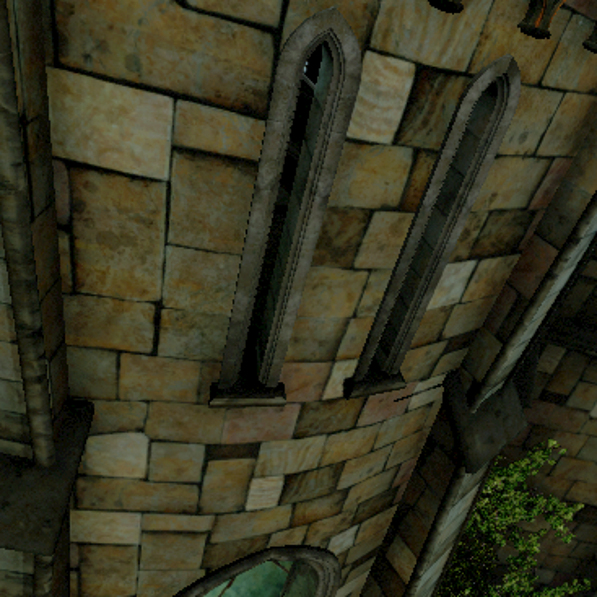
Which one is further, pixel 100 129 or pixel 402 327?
pixel 402 327

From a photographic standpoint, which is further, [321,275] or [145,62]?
[321,275]

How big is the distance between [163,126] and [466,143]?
68.1 inches

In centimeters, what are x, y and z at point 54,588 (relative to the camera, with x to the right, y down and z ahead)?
(-191, 233, 476)

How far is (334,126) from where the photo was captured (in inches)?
103

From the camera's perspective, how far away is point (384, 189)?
2.97 m

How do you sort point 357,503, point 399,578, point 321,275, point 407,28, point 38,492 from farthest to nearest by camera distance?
point 399,578, point 357,503, point 38,492, point 321,275, point 407,28

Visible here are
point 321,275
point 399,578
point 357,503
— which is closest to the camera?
point 321,275

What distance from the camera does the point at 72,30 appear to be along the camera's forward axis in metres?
2.40

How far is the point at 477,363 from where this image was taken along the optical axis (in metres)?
4.65

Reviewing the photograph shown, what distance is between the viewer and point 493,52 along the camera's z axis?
8.41ft

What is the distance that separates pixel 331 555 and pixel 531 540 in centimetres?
427

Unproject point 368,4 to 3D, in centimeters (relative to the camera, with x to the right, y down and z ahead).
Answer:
(33, -135, 229)

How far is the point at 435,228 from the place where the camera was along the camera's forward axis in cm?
341

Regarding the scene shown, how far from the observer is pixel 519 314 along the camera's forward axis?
4.16m

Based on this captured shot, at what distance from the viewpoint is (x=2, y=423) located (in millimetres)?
3649

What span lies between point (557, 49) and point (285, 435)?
338 centimetres

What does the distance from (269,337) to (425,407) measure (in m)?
2.15

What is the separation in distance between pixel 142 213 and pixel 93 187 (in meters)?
0.26

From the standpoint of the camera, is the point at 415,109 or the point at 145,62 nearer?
the point at 145,62

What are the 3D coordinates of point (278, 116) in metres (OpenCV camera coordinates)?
(-0.08, -0.90, 2.56)

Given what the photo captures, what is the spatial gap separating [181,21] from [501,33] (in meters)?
1.57

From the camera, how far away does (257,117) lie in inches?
103
